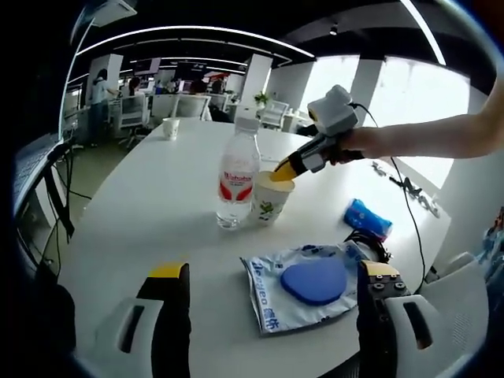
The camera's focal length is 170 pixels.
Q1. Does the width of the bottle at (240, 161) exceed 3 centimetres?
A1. yes

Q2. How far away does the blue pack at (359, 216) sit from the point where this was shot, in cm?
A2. 37.5 centimetres

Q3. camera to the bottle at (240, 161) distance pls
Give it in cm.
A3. 20.8 centimetres

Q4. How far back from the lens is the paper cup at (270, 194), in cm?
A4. 25.9 centimetres

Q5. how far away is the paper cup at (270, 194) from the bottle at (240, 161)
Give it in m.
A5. 0.077 metres

